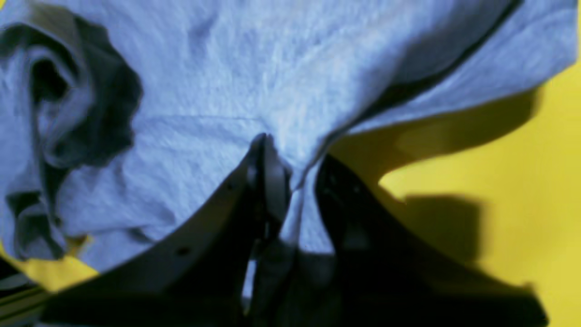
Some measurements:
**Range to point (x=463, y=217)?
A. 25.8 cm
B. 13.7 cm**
B.

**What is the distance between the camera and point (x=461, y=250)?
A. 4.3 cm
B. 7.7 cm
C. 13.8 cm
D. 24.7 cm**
C.

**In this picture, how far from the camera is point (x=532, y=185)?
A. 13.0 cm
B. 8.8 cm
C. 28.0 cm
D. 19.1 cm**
A.

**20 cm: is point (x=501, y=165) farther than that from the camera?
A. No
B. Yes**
A.

